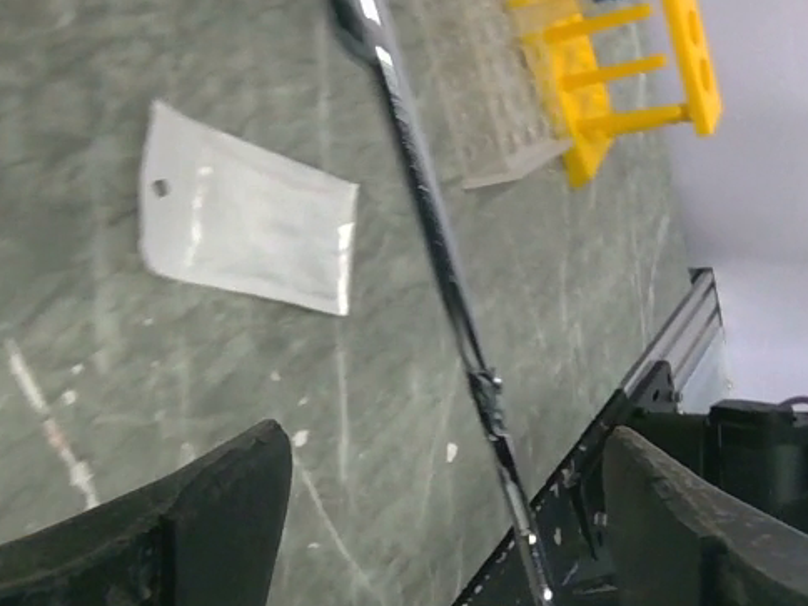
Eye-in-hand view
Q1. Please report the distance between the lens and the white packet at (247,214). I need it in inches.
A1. 10.9

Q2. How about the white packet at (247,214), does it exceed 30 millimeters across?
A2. yep

